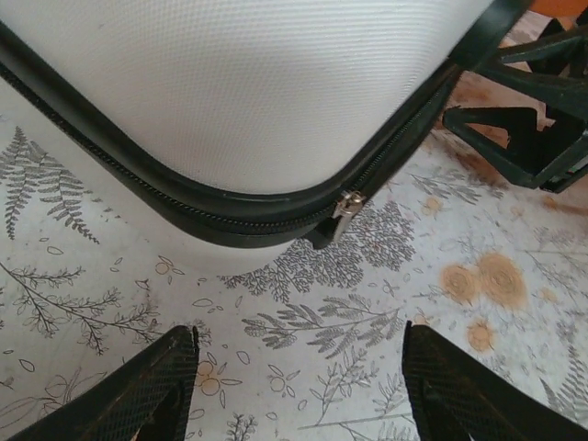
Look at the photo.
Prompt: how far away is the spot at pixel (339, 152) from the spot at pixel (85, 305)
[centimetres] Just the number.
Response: 16.4

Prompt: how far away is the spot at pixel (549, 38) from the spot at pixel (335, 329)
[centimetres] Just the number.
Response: 23.0

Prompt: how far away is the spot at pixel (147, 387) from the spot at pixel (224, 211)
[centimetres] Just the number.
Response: 5.7

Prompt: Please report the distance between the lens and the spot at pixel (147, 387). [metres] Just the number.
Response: 0.068

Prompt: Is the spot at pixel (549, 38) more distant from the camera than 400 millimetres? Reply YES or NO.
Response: NO

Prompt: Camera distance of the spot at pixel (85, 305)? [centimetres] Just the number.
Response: 19.0

